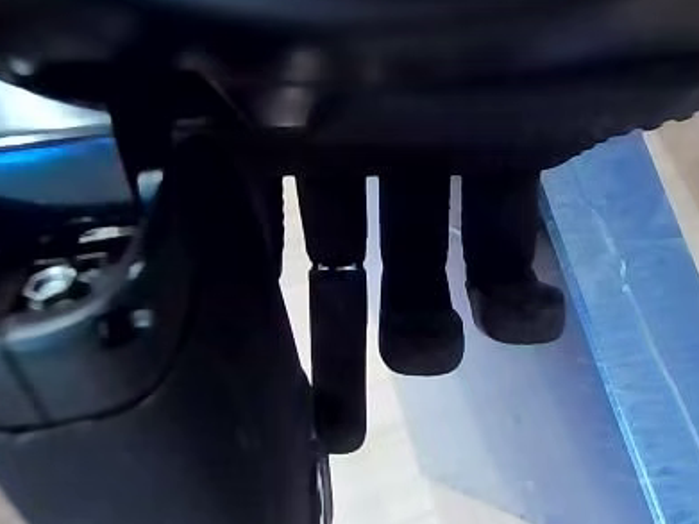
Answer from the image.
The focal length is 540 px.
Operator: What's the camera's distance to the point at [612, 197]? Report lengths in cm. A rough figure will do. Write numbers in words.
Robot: thirteen centimetres
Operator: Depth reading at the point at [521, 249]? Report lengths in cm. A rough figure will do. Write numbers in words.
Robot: thirteen centimetres
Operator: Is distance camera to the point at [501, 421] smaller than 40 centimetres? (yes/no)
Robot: yes
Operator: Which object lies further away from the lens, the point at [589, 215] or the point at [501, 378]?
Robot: the point at [501, 378]
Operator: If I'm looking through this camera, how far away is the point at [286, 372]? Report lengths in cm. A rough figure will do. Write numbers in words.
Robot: seven centimetres
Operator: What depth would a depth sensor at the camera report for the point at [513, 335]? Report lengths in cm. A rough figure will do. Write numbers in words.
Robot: thirteen centimetres
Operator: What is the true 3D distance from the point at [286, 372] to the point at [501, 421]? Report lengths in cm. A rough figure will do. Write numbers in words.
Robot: fifteen centimetres
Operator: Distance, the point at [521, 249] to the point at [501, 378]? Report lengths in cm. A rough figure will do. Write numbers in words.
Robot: eight centimetres
